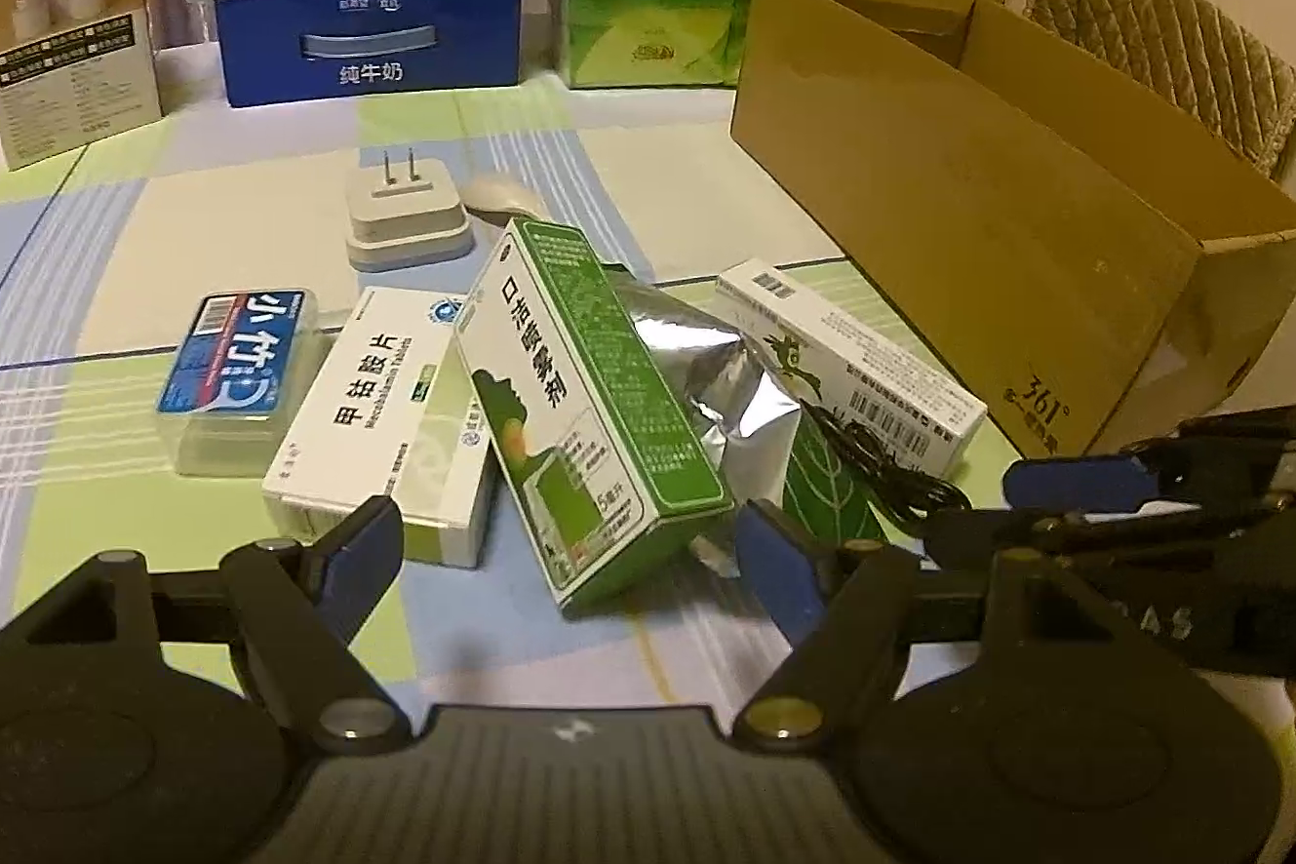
With respect to the image's vertical axis, is the small printed box near [67, 22] displaced down or up from the white plug charger?
[1] up [2] down
[1]

So to get the green box near [589, 412] to the white plug charger, are we moving it closer to the camera or farther from the camera?
[1] closer [2] farther
[2]

The white plug charger is fixed in place; which horizontal direction should the small printed box near [67, 22] be shifted to reach it?
[1] left [2] right
[2]

If the robot picked up the small printed box near [67, 22], which horizontal direction would it need to carry it to reach the white medicine box near [384, 422]?
[1] left [2] right
[2]

how far and which way, in camera directions (left/right, up/down, forward/back), is the green box near [589, 412] from the small printed box near [67, 22]?
[1] right: 35.3 cm, up: 23.6 cm, back: 17.8 cm [2] left: 35.3 cm, up: 23.6 cm, back: 17.8 cm [3] left: 35.3 cm, down: 23.6 cm, back: 17.8 cm [4] right: 35.3 cm, down: 23.6 cm, back: 17.8 cm
[4]

In this photo, which way must the white medicine box near [384, 422] travel vertically to reach the small printed box near [67, 22]: up or down?
[1] up [2] down
[1]

